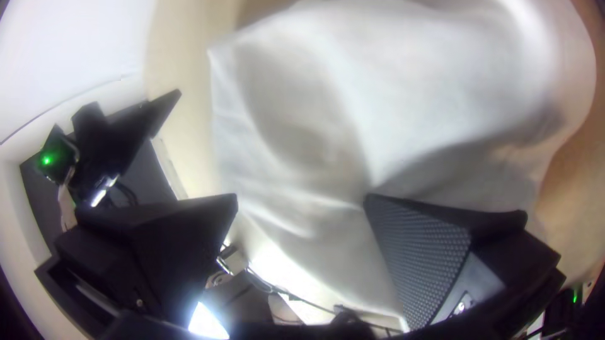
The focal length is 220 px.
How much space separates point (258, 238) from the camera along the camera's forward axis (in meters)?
0.384

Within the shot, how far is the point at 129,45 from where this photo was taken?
0.639m

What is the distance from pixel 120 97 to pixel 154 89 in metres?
0.965

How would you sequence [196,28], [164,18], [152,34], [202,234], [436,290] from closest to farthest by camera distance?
[436,290]
[202,234]
[196,28]
[164,18]
[152,34]

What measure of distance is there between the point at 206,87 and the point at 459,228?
1.073 ft

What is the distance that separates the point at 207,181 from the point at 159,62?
33.1 centimetres

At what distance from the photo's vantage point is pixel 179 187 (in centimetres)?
72.6

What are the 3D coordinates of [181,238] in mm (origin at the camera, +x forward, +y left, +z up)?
(59, 41, -32)

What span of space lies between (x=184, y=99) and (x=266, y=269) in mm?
419

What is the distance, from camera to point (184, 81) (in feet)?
1.136

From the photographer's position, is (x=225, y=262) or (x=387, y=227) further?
(x=225, y=262)

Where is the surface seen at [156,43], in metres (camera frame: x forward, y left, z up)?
(0.410, 0.371, 0.256)

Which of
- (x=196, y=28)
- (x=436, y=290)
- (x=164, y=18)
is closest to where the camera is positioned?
(x=436, y=290)

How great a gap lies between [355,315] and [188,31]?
54.9cm

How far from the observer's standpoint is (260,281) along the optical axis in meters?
0.514

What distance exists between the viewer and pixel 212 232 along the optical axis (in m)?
0.079

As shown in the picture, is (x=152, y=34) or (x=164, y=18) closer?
(x=164, y=18)

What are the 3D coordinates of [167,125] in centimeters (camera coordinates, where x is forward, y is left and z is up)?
(53.9, 39.2, 5.4)

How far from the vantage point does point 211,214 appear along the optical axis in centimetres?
7.8

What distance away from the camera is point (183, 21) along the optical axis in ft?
0.917

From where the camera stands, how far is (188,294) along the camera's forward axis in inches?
2.25

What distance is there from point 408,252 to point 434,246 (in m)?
0.016

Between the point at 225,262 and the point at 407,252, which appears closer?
the point at 407,252
